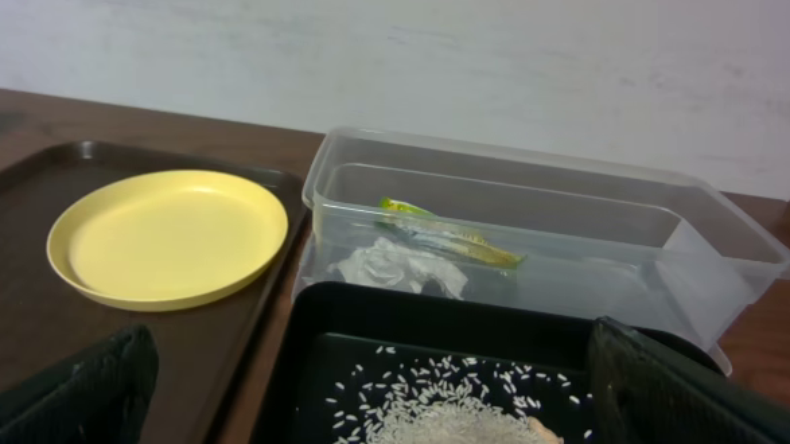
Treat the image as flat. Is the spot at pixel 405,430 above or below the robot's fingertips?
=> Below.
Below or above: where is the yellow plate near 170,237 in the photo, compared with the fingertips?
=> Above.
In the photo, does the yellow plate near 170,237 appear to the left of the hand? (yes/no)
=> Yes.
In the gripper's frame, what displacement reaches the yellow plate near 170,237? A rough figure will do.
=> 168 mm to the left, 115 mm down and 257 mm forward.
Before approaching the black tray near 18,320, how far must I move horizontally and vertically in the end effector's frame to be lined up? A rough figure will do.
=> 233 mm to the left and 124 mm down.
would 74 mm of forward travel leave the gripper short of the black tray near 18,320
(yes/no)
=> Yes.
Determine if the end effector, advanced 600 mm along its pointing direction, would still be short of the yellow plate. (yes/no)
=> No.
